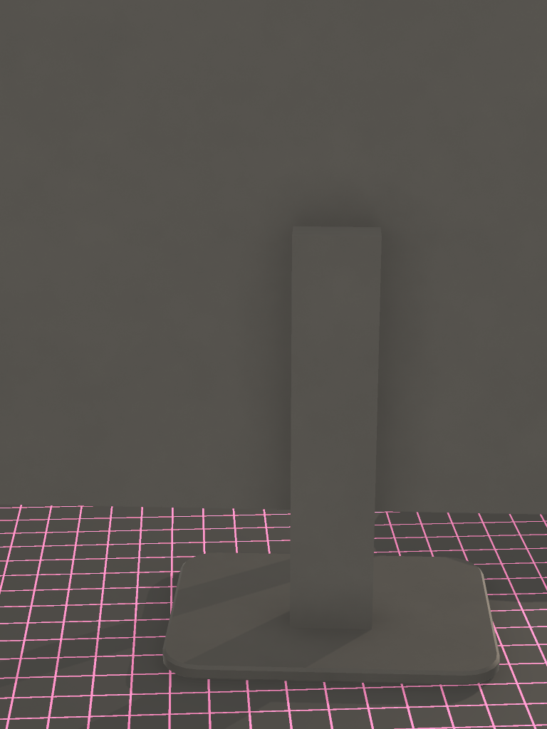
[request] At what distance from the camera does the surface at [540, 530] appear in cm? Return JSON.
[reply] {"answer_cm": 118.9}
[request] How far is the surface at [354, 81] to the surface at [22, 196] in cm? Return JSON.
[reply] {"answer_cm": 22.1}
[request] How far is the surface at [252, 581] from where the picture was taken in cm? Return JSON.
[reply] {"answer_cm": 108.2}
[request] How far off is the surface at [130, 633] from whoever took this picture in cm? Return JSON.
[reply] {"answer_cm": 103.1}
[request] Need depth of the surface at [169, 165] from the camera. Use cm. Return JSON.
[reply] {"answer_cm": 94.9}
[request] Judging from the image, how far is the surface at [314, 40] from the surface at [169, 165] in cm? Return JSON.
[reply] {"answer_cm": 11.9}
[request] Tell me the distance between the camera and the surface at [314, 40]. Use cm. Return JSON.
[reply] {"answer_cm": 92.1}
